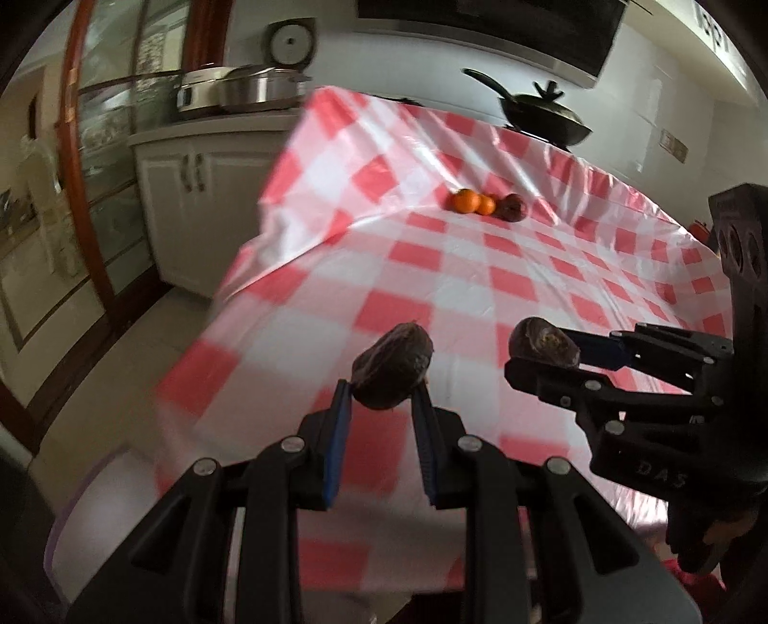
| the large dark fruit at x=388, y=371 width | 2.3 cm |
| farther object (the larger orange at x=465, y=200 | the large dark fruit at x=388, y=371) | the larger orange |
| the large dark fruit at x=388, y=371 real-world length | 3.7 cm |
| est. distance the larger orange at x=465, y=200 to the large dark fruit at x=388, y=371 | 42.5 cm |
